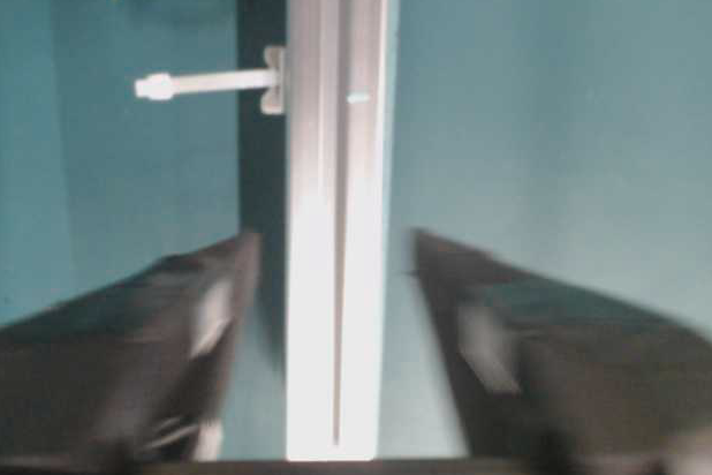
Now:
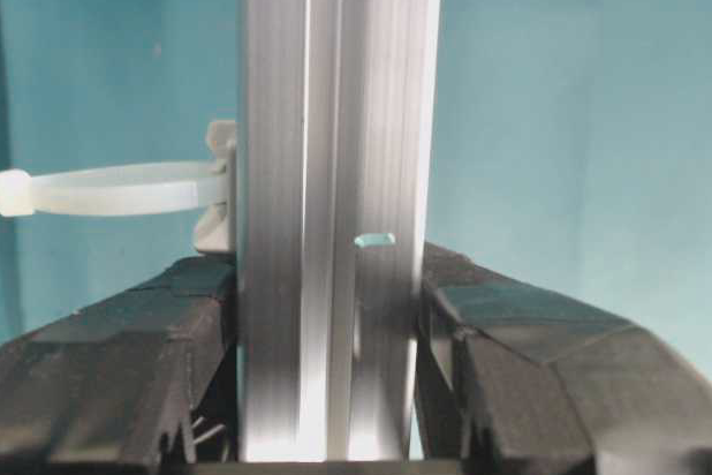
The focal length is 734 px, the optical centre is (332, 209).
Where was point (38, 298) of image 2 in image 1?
out of view
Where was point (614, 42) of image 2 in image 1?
out of view
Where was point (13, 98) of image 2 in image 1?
out of view
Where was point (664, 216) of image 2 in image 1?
out of view
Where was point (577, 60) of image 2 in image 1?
out of view
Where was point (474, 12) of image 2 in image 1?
out of view
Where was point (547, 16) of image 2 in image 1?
out of view
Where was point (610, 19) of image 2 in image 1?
out of view
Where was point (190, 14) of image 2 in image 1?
out of view
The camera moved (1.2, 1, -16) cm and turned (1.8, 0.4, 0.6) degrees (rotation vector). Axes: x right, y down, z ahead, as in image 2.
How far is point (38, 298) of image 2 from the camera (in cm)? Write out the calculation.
In image 1: out of view, so can't triangulate
Depth by eye ≈ 44.4 cm
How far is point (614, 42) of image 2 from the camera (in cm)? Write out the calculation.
In image 1: out of view, so can't triangulate
Depth by eye ≈ 42.1 cm
